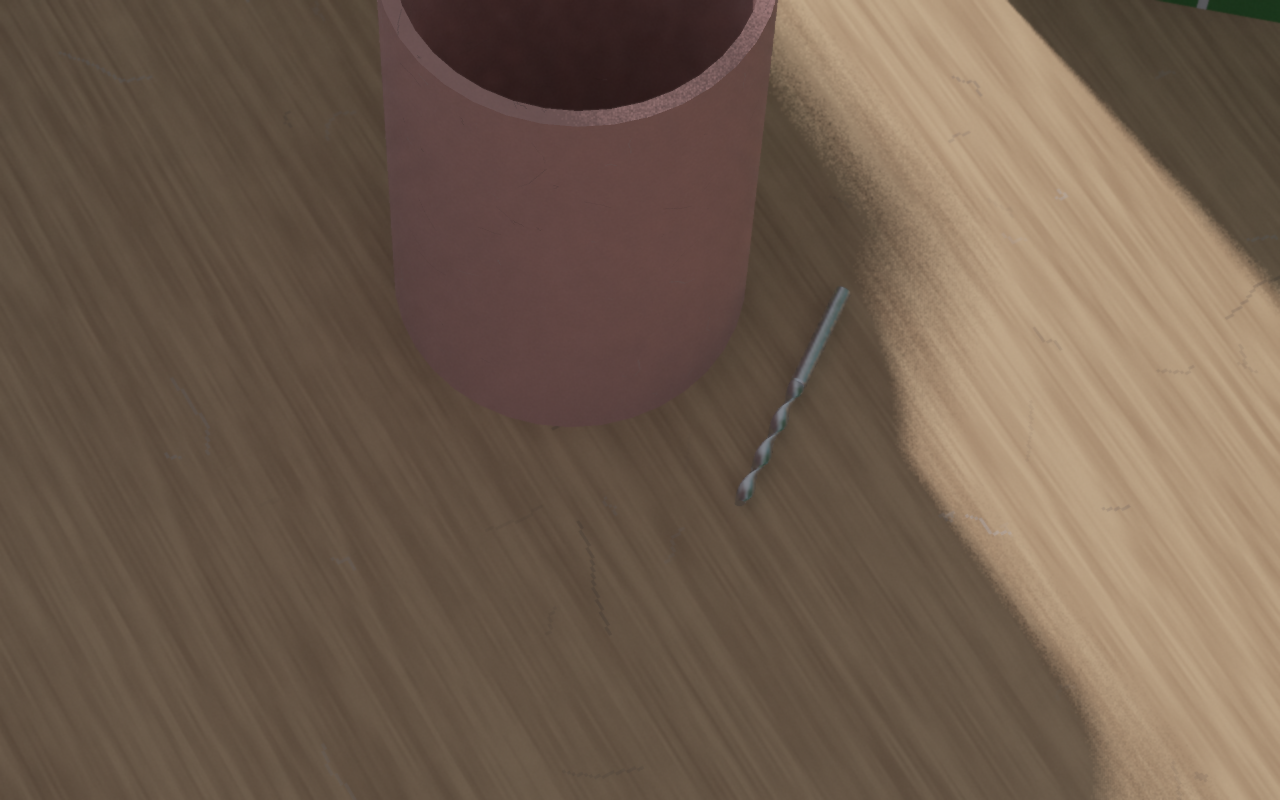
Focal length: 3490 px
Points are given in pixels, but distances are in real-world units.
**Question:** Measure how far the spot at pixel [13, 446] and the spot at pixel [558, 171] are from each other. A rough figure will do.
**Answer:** About 13 centimeters

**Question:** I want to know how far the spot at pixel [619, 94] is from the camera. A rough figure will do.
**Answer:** About 66 centimeters

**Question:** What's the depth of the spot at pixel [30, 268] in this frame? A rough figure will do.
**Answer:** About 66 centimeters

